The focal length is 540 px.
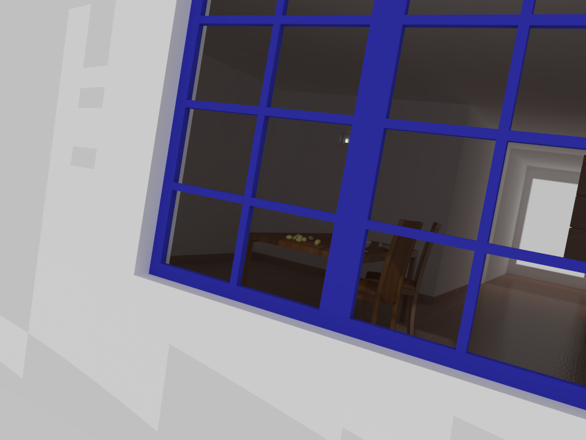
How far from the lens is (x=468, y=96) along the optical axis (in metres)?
6.18

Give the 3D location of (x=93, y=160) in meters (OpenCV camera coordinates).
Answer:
(-0.85, -0.25, 2.31)

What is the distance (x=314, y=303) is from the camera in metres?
5.64

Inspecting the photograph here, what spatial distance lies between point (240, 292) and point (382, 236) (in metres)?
5.27

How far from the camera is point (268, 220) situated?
7.97 m

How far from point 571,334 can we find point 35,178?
6.11 meters

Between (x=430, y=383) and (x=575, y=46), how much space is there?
3.31 meters

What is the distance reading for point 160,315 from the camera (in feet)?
6.93

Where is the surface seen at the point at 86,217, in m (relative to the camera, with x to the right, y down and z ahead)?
(-0.89, -0.01, 2.32)

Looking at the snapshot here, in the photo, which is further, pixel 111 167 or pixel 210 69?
pixel 210 69

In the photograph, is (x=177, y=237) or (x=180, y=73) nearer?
(x=180, y=73)

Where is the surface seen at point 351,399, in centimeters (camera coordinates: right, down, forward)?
(19, 56, 172)

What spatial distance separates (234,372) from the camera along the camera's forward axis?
1.93 meters

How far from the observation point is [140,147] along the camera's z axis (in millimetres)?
2183

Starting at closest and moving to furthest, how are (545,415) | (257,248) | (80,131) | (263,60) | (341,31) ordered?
(545,415), (80,131), (341,31), (263,60), (257,248)

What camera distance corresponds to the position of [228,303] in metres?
1.99

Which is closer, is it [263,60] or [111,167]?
[111,167]

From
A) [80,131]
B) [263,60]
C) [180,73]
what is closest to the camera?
[180,73]

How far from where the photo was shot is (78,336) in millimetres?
2331

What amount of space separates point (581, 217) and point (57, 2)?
5.30 meters

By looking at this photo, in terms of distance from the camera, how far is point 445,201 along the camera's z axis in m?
6.74

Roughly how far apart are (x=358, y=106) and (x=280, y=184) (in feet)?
20.0

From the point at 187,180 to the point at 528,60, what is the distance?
12.7ft
